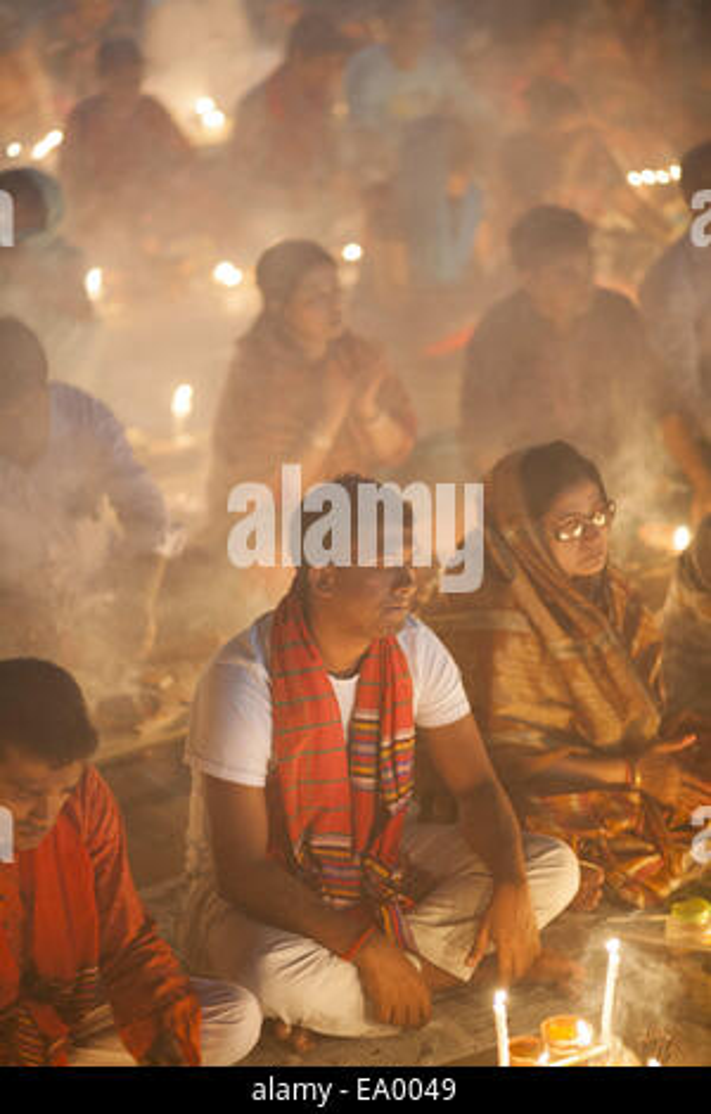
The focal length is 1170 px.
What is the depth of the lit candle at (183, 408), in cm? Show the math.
Endpoints: (182, 383), (182, 440)
Real size ~ 21.8 cm
Size in the image = 440 - 383 = 57 px
Distance = focal length * real size / size in the image = 1170 * 21.8 / 57 = 447.5 cm
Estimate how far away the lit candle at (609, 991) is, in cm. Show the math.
Endpoints: (614, 937), (606, 1046)
Real size ~ 29.9 cm
Size in the image = sqrt((614 - 606)**2 + (1046 - 937)**2) = 109 px
Distance = focal length * real size / size in the image = 1170 * 29.9 / 109 = 320.9 cm
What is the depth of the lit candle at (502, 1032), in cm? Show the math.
Endpoints: (500, 988), (503, 1067)
Real size ~ 19.9 cm
Size in the image = sqrt((503 - 500)**2 + (1067 - 988)**2) = 79 px
Distance = focal length * real size / size in the image = 1170 * 19.9 / 79 = 294.7 cm
